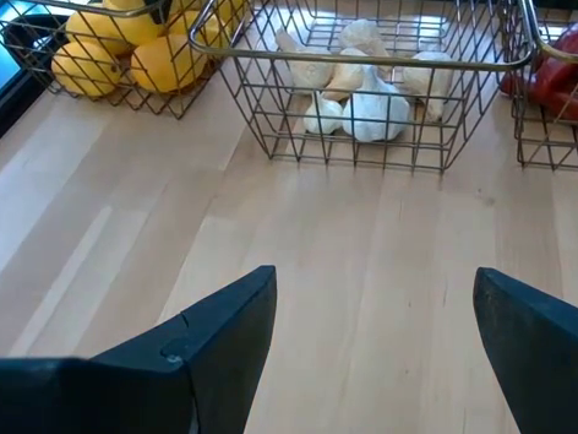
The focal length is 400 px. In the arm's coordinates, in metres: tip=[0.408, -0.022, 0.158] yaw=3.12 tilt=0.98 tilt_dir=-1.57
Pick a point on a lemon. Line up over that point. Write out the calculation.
Lemon: pixel (86, 70)
Where the gripper would land: (366, 407)
Gap right in the picture ≈ -0.262 m
Gap up in the picture ≈ 0.294 m
Picture right, in the arm's axes = (cos(yaw), sin(yaw)) = (cos(3.12), sin(3.12)) = (-1.000, 0.022)
Picture up, in the arm's axes = (-sin(yaw), cos(yaw)) = (-0.022, -1.000)
Move = gap right · picture right + gap up · picture up = -0.262 · (-1.000, 0.022) + 0.294 · (-0.022, -1.000) = (0.256, -0.300) m
Target = tip + move = (0.408, -0.022) + (0.256, -0.300) = (0.664, -0.322) m
Distance to move = √(0.256² + (-0.300)²) = 0.394 m
Lined up before the move (within 0.02 m)? 0.394 ≥ 0.02, so no
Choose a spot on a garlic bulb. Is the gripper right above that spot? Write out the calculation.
Garlic bulb: pixel (331, 110)
Where the gripper would land: (366, 407)
Gap right in the picture ≈ -0.023 m
Gap up in the picture ≈ 0.239 m
Picture right, in the arm's axes = (cos(yaw), sin(yaw)) = (cos(3.12), sin(3.12)) = (-1.000, 0.022)
Picture up, in the arm's axes = (-sin(yaw), cos(yaw)) = (-0.022, -1.000)
Move = gap right · picture right + gap up · picture up = -0.023 · (-1.000, 0.022) + 0.239 · (-0.022, -1.000) = (0.018, -0.240) m
Target = tip + move = (0.408, -0.022) + (0.018, -0.240) = (0.426, -0.262) m
Distance to move = √(0.018² + (-0.240)²) = 0.241 m
Lined up (within 0.02 m)? 0.241 ≥ 0.02, so no
